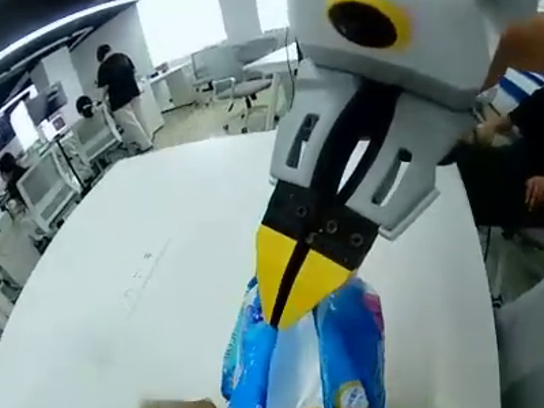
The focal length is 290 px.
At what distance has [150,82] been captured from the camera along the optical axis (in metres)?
3.777

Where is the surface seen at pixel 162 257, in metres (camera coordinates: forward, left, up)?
(0.520, 0.213, -0.091)

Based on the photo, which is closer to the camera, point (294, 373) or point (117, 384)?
point (294, 373)

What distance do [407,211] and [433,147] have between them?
0.029 m

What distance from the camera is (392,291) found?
34.4cm

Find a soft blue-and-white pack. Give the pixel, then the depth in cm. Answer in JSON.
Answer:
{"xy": [344, 342], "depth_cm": 12.0}

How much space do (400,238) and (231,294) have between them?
274 millimetres

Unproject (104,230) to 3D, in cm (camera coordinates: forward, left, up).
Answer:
(68.1, 45.6, -3.9)

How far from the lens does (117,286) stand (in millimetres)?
499

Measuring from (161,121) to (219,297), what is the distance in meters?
4.034

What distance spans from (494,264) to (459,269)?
105.4 cm

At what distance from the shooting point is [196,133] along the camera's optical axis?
10.733 feet

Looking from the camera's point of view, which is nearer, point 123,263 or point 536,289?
point 536,289

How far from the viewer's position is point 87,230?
0.720 meters

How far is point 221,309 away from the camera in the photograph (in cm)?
39.4

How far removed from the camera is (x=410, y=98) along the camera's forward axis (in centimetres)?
10.4

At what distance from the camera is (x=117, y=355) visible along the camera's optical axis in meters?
0.375

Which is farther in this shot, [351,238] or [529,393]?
[529,393]
